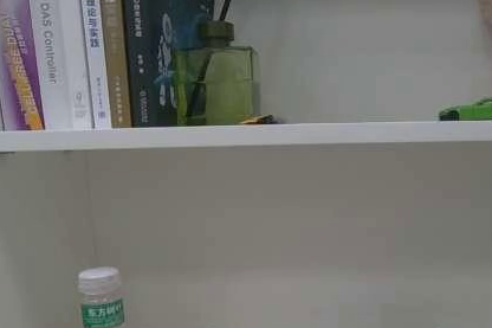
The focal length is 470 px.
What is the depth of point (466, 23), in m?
0.625
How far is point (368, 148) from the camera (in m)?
0.656
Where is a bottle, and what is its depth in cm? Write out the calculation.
Pixel: (218, 74)
Edges: (175, 74), (256, 71)
Size in pixels = sqrt((256 - 175)^2 + (74 - 71)^2) = 81 px
True size: about 9.1 cm
Depth = focal length * true size / size in pixels = 470 * 9.1 / 81 = 52.8 cm
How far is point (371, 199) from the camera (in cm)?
67.0
